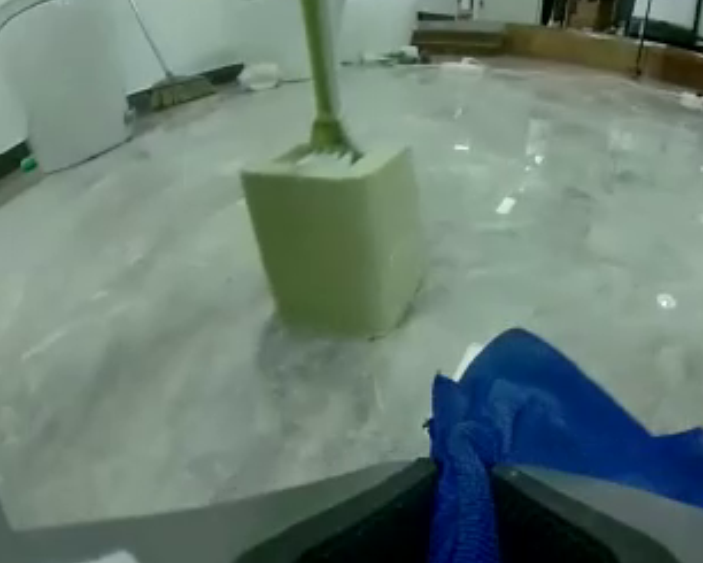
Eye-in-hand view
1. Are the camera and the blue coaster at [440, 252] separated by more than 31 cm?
I don't see the blue coaster anywhere in the frame.
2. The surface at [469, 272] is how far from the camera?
26.8 cm.
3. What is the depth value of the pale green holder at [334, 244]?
19.7 cm.
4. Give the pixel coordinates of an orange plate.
This image doesn't seem to have an orange plate in it.
